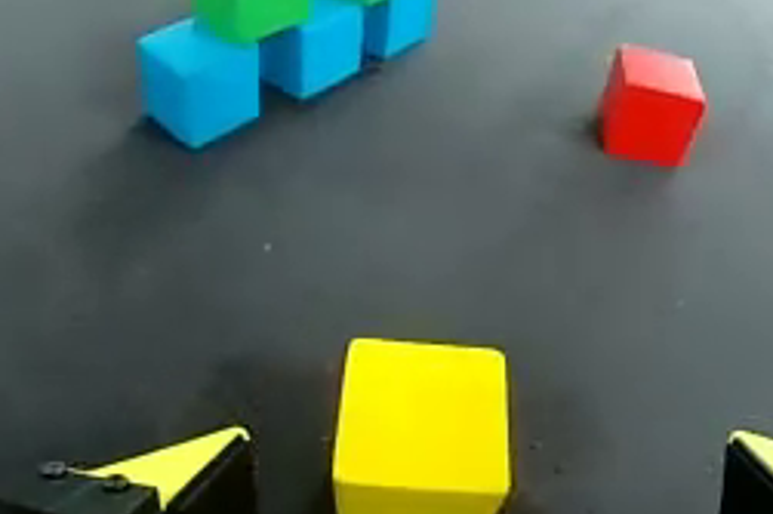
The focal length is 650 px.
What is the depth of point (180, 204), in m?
0.178
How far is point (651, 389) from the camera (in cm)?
15.9
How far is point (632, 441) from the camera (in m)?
0.146
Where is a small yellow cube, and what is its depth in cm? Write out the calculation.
Pixel: (423, 429)
Endpoints: (334, 436), (510, 448)
Size in the image = sqrt((510 - 334)^2 + (448 - 436)^2) = 176 px
True size ≈ 3.1 cm
Distance from the camera = focal length * true size / size in the image = 650 * 3.1 / 176 = 11.4 cm
